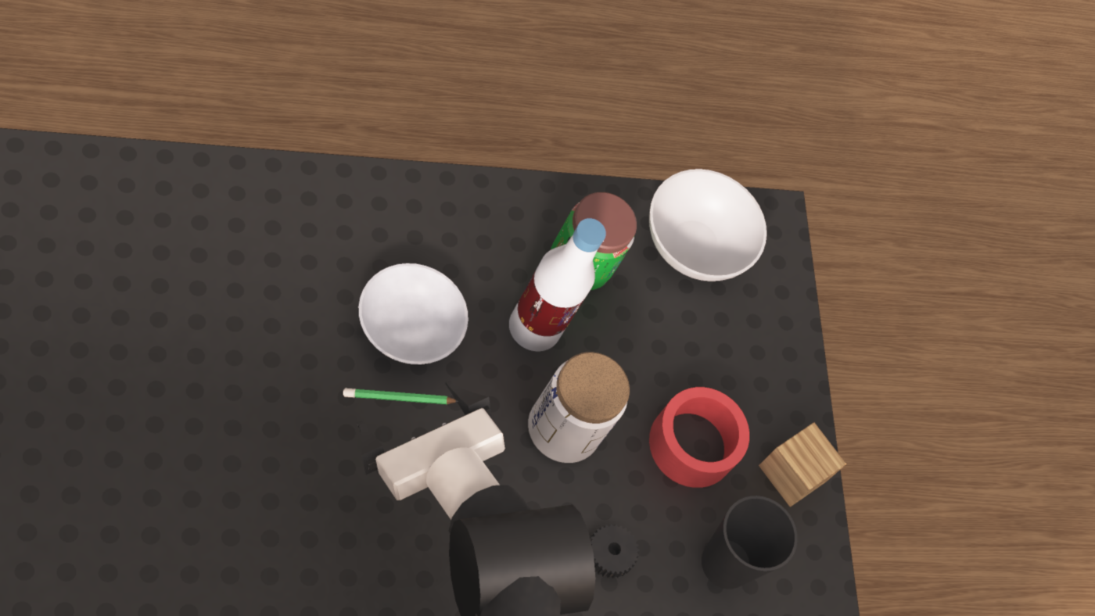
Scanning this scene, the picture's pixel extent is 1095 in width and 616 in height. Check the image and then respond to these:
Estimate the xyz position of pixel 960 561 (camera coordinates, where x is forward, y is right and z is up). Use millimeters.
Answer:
(2762, 626, -385)

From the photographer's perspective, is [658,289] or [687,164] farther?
[687,164]

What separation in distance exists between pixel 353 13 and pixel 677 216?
38.29 inches

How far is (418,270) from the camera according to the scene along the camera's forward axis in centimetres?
198.9

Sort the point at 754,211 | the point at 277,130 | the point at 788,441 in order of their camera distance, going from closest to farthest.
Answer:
the point at 788,441 → the point at 754,211 → the point at 277,130

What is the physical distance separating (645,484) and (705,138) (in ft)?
3.65

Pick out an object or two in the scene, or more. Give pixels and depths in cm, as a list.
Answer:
- cube (802, 464): 197.4 cm
- pencil (398, 396): 182.4 cm

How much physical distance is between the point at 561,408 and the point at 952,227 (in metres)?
1.35

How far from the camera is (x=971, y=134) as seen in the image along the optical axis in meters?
3.12

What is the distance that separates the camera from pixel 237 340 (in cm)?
193.1

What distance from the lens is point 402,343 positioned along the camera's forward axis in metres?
1.97

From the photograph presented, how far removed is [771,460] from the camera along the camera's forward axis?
1998 millimetres

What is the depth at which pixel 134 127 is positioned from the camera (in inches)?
107.13

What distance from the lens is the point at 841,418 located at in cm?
281.6

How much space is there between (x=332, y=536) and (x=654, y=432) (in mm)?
373

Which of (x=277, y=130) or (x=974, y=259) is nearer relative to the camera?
(x=277, y=130)

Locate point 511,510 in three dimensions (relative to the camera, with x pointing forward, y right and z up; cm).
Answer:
(166.4, -3.3, -18.5)

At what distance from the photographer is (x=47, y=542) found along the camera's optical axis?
70.43 inches
